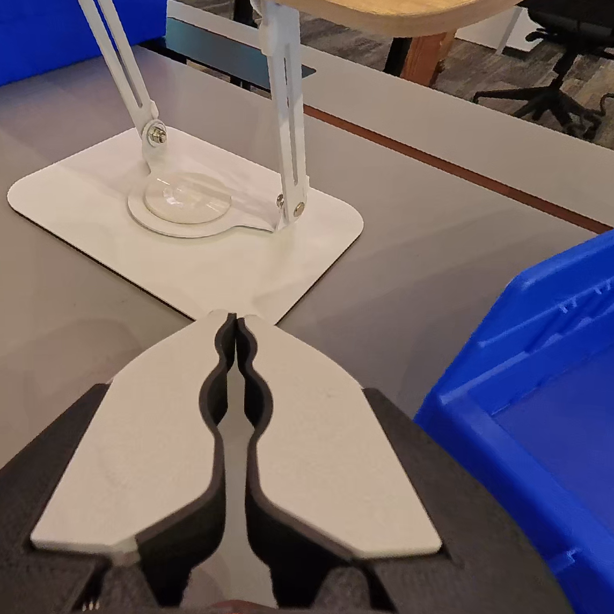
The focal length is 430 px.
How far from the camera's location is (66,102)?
1.317 ft

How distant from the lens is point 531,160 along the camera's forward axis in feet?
1.538

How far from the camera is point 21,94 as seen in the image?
0.397 m

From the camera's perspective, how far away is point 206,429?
81mm

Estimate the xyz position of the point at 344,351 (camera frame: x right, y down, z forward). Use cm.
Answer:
(1.7, 2.7, 25.1)

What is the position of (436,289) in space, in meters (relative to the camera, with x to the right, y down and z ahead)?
(0.079, -0.009, 0.305)

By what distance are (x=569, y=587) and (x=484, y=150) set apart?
40.3cm

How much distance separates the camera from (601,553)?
14.6 cm

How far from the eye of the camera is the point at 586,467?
0.228 meters

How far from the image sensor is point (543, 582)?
64 mm

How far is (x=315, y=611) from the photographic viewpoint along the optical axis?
51 millimetres

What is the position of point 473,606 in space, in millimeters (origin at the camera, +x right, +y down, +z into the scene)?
(21, 40, 59)

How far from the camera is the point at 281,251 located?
29.7 centimetres
